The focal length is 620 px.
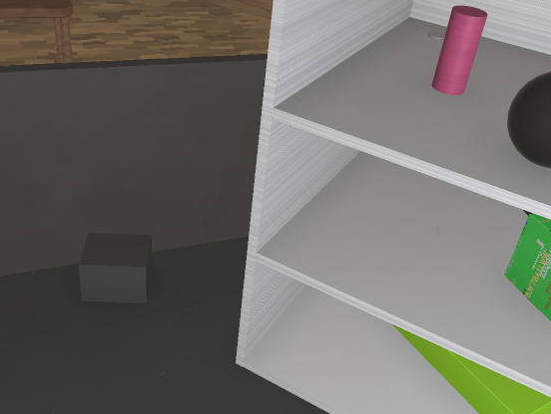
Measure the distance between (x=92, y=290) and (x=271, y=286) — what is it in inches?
8.07

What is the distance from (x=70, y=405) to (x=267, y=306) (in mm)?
206

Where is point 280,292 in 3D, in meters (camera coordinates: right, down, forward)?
(0.006, 0.090, 0.651)

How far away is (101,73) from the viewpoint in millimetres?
773

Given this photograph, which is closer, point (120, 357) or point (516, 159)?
point (516, 159)

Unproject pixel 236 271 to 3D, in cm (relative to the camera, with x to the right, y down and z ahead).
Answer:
(-4.8, 7.8, 75.1)

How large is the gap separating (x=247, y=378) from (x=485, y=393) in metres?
0.23

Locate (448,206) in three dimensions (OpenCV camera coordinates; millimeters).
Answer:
(180, -1, 642)

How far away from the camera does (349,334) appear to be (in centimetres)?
67.3

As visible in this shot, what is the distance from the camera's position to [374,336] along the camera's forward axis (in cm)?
67.4

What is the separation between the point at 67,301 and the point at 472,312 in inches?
16.83

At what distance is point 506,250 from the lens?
1.934 feet

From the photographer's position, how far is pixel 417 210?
630 millimetres

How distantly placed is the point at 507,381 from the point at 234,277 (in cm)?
32.1

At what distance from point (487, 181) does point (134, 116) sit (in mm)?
539

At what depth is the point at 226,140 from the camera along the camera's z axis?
90.0cm

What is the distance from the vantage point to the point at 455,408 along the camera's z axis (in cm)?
60.6

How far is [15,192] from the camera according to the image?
0.82 meters

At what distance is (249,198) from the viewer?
0.98 m
